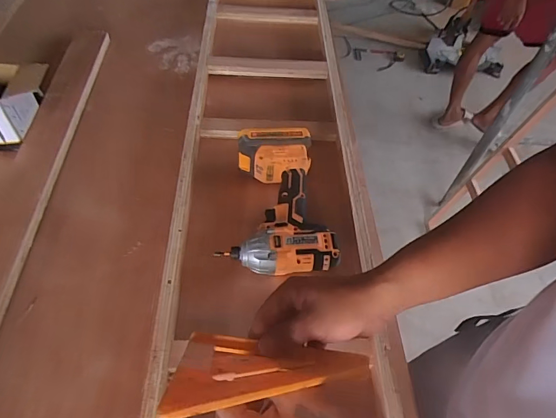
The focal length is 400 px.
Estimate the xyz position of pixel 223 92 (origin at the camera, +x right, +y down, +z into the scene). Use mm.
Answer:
(-111, -235, 809)

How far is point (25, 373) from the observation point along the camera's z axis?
427 millimetres

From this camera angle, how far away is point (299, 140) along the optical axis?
2.050ft

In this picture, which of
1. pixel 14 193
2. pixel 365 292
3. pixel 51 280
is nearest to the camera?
pixel 365 292

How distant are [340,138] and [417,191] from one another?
4.268 feet

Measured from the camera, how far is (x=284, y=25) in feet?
3.212

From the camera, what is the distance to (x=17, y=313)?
1.580 feet

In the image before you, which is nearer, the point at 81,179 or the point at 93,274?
the point at 93,274

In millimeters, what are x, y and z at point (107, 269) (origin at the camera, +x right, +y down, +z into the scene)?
(-229, 81, 536)

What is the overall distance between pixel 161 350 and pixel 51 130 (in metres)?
0.446

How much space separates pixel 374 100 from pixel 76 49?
66.15 inches

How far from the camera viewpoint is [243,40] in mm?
916

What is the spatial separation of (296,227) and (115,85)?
483 mm

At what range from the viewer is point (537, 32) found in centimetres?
155.4

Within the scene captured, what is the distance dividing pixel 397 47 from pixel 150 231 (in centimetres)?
240.3

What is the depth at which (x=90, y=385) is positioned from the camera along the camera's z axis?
17.42 inches

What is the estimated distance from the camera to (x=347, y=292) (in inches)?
14.47

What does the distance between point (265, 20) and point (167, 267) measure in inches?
27.71

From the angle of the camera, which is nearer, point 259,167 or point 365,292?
point 365,292

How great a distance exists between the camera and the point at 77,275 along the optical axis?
1.703ft

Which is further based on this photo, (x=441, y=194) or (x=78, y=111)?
(x=441, y=194)

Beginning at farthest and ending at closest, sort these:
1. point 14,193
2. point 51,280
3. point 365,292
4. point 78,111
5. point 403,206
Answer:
point 403,206, point 78,111, point 14,193, point 51,280, point 365,292

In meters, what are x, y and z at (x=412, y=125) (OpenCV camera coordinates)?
(0.708, -0.440, 2.102)
